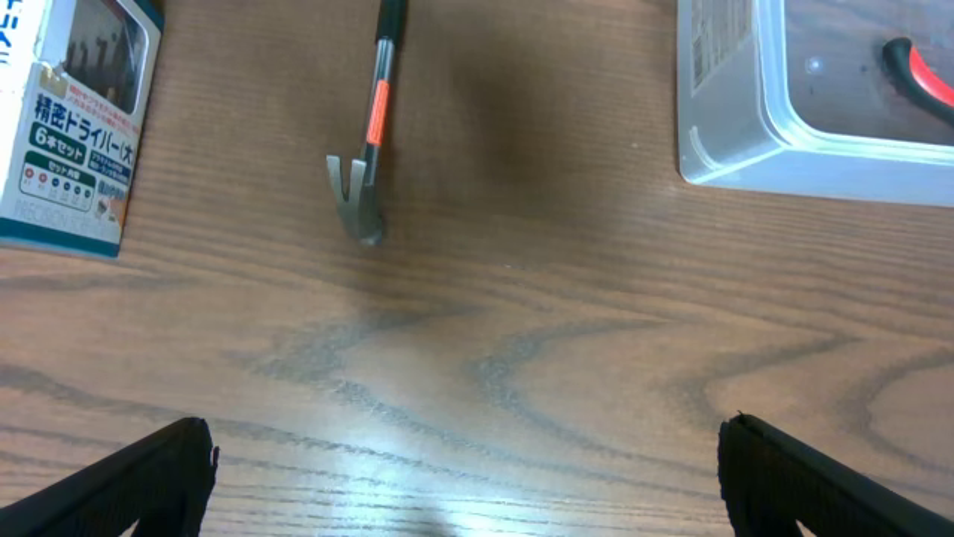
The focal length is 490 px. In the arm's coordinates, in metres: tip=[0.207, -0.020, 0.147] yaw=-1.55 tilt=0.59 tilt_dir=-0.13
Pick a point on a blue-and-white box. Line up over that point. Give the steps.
Blue-and-white box: pixel (78, 44)
Spot straight below the gripper: (448, 372)
Gap right in the picture ≈ -0.157 m
Gap up in the picture ≈ 0.138 m
Picture right, in the arm's axes = (cos(yaw), sin(yaw)) = (cos(-1.55), sin(-1.55)) = (0.021, -1.000)
Picture up, in the arm's axes = (-sin(yaw), cos(yaw)) = (1.000, 0.021)
Move = gap right × picture right + gap up × picture up = -0.157 × (0.021, -1.000) + 0.138 × (1.000, 0.021) = (0.135, 0.160) m
Goal = tip + move = (0.207, -0.020) + (0.135, 0.160) = (0.342, 0.140) m
Length of the move = √(0.135² + 0.160²) = 0.209 m
Already lined up (within 0.02 m)? 0.209 ≥ 0.02, so no
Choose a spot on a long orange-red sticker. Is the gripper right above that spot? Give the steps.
Long orange-red sticker: pixel (379, 112)
Spot straight below the gripper: (448, 372)
Gap right in the picture ≈ -0.036 m
Gap up in the picture ≈ 0.127 m
Picture right, in the arm's axes = (cos(yaw), sin(yaw)) = (cos(-1.55), sin(-1.55)) = (0.021, -1.000)
Picture up, in the arm's axes = (-sin(yaw), cos(yaw)) = (1.000, 0.021)
Move = gap right × picture right + gap up × picture up = -0.036 × (0.021, -1.000) + 0.127 × (1.000, 0.021) = (0.126, 0.039) m
Goal = tip + move = (0.207, -0.020) + (0.126, 0.039) = (0.333, 0.019) m
Length of the move = √(0.126² + 0.039²) = 0.132 m
Lined up (within 0.02 m)? 0.132 ≥ 0.02, so no
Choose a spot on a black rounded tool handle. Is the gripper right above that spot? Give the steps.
Black rounded tool handle: pixel (921, 87)
Spot straight below the gripper: (448, 372)
Gap right in the picture ≈ 0.277 m
Gap up in the picture ≈ 0.165 m
Picture right, in the arm's axes = (cos(yaw), sin(yaw)) = (cos(-1.55), sin(-1.55)) = (0.021, -1.000)
Picture up, in the arm's axes = (-sin(yaw), cos(yaw)) = (1.000, 0.021)
Move = gap right × picture right + gap up × picture up = 0.277 × (0.021, -1.000) + 0.165 × (1.000, 0.021) = (0.171, -0.274) m
Goal = tip + move = (0.207, -0.020) + (0.171, -0.274) = (0.378, -0.294) m
Length of the move = √(0.171² + (-0.274)²) = 0.323 m
Lined up (within 0.02 m)? 0.323 ≥ 0.02, so no
